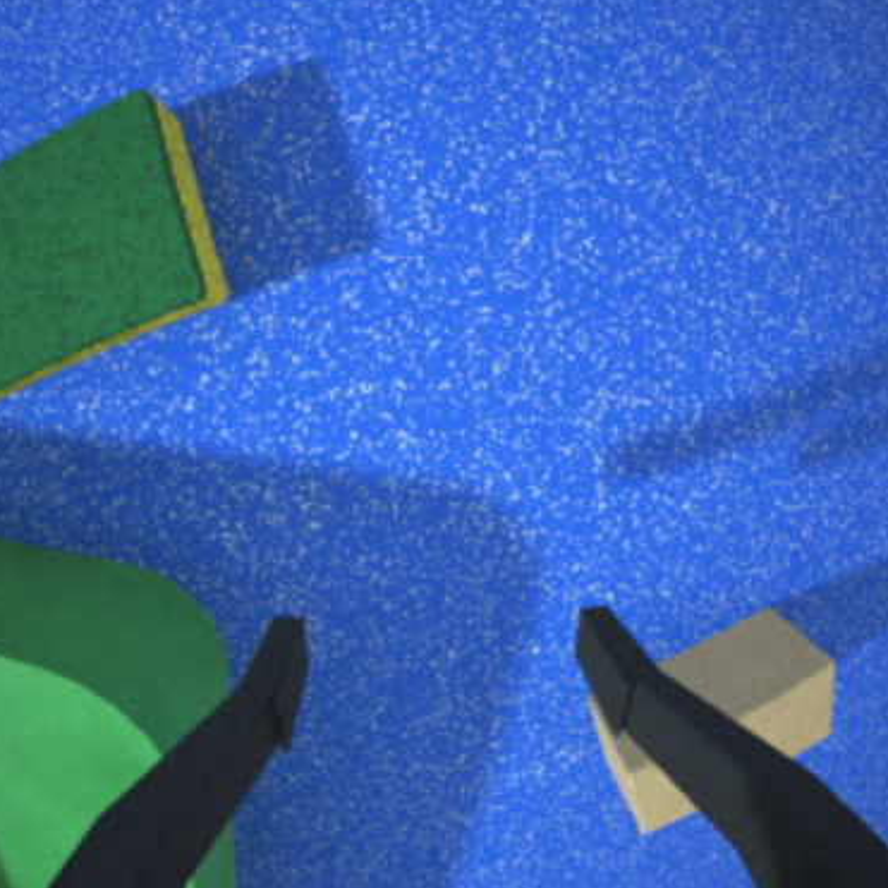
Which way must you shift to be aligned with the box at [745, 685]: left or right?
Right
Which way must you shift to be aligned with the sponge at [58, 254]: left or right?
Left
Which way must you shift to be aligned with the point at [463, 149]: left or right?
Right
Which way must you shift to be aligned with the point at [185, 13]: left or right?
Left
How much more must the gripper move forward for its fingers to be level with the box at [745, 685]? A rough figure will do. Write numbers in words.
Three centimetres
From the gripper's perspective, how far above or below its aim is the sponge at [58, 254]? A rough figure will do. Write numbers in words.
Up: ten centimetres
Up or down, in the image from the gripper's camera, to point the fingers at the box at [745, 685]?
Down
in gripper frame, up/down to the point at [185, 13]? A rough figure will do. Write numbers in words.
Up: nineteen centimetres
